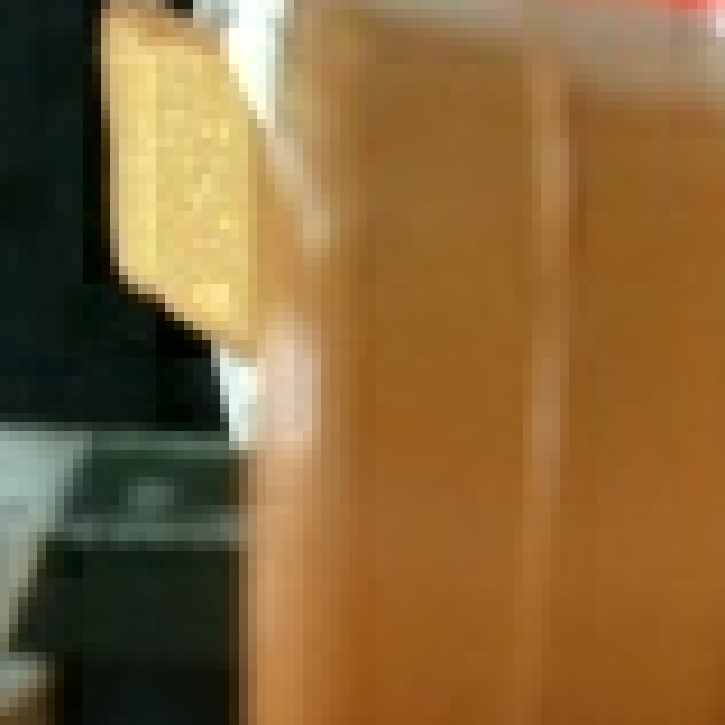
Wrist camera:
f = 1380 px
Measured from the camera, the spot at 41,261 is 27.2 inches away.
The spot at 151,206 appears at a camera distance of 15.0 inches.
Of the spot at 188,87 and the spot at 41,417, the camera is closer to the spot at 188,87.
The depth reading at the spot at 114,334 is 28.2 inches.
